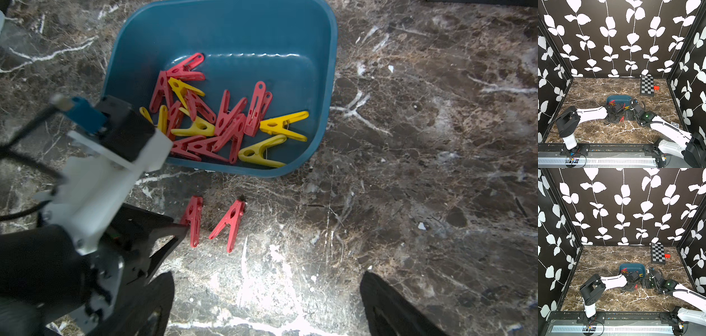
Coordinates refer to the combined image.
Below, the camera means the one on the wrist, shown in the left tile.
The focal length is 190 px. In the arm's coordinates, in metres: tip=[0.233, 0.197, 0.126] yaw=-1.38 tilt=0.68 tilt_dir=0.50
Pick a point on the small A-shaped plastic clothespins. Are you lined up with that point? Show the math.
Small A-shaped plastic clothespins: at (227, 124)
Spot straight below the gripper: (293, 242)
Error right in the image ≈ -0.075 m
Error up in the image ≈ 0.127 m
Image right, in the arm's axes = (cos(yaw), sin(yaw)) = (cos(-1.38), sin(-1.38)) = (0.190, -0.982)
Image up, in the arm's axes = (-sin(yaw), cos(yaw)) = (0.982, 0.190)
Move = error right * image right + error up * image up = -0.075 * (0.190, -0.982) + 0.127 * (0.982, 0.190) = (0.110, 0.098) m
New position = tip + move = (0.233, 0.197) + (0.110, 0.098) = (0.343, 0.295) m
Length of the move = sqrt(0.110^2 + 0.098^2) = 0.147 m
Lined up (within 0.02 m)? 0.147 >= 0.02, so no
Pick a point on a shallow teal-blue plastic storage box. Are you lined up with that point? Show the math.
Shallow teal-blue plastic storage box: at (331, 58)
Spot straight below the gripper: (293, 242)
Error right in the image ≈ 0.043 m
Error up in the image ≈ 0.147 m
Image right, in the arm's axes = (cos(yaw), sin(yaw)) = (cos(-1.38), sin(-1.38)) = (0.190, -0.982)
Image up, in the arm's axes = (-sin(yaw), cos(yaw)) = (0.982, 0.190)
Move = error right * image right + error up * image up = 0.043 * (0.190, -0.982) + 0.147 * (0.982, 0.190) = (0.153, -0.014) m
New position = tip + move = (0.233, 0.197) + (0.153, -0.014) = (0.386, 0.183) m
Length of the move = sqrt(0.153^2 + (-0.014)^2) = 0.154 m
Lined up (within 0.02 m)? 0.154 >= 0.02, so no
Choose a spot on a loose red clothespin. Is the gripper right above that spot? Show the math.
Loose red clothespin: at (193, 221)
Spot straight below the gripper: (293, 242)
Error right in the image ≈ -0.116 m
Error up in the image ≈ 0.018 m
Image right, in the arm's axes = (cos(yaw), sin(yaw)) = (cos(-1.38), sin(-1.38)) = (0.190, -0.982)
Image up, in the arm's axes = (-sin(yaw), cos(yaw)) = (0.982, 0.190)
Move = error right * image right + error up * image up = -0.116 * (0.190, -0.982) + 0.018 * (0.982, 0.190) = (-0.004, 0.117) m
New position = tip + move = (0.233, 0.197) + (-0.004, 0.117) = (0.229, 0.314) m
Length of the move = sqrt((-0.004)^2 + 0.117^2) = 0.117 m
Lined up (within 0.02 m)? 0.117 >= 0.02, so no
